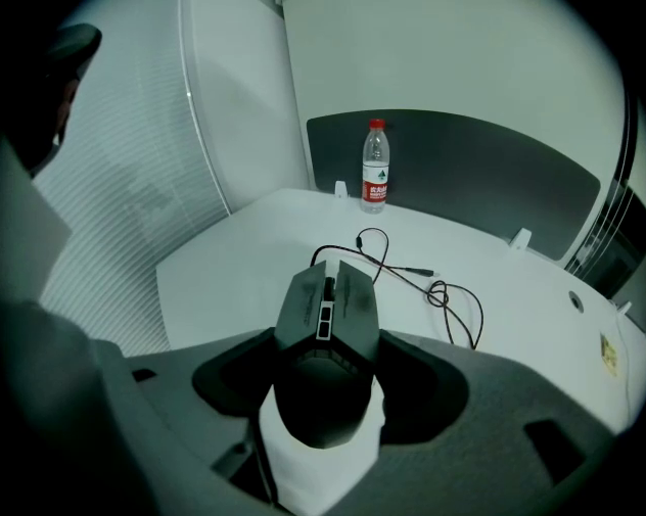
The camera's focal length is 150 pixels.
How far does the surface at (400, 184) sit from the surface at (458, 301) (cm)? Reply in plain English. Straight line: 31.4 centimeters.
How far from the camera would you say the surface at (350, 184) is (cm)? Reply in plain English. Somewhere near 44.6 centimeters.
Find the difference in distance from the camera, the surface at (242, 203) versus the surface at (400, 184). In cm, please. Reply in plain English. The gap is 22.1 centimeters.
